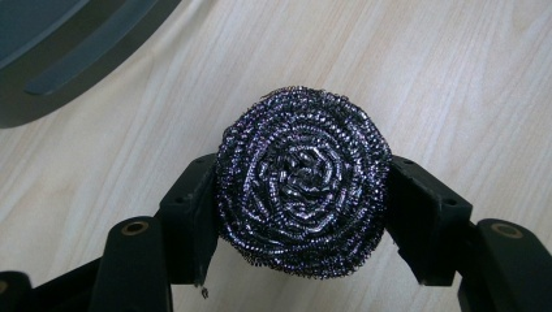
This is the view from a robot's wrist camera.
### If you measured straight from the springy scourer at (303, 183) to the spot at pixel (481, 112) with a ruler, what would you get? Round it.
0.12 m

### Can you measure the spot at pixel (455, 297) to the spot at pixel (460, 131)? Round it.
0.08 m

### Give me the range from the camera to the spot at pixel (455, 297). Round it.
0.14 m

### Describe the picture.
A round, coiled metal scourer sits between two black gripper fingers above a light wood-grain surface, with part of a dark, curved object at the top left.

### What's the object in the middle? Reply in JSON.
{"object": "metal scourer"}

